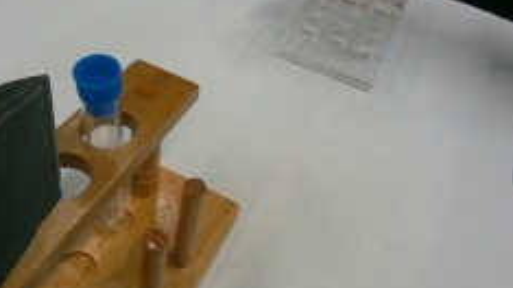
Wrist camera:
| the blue cap width across | 0.015 metres |
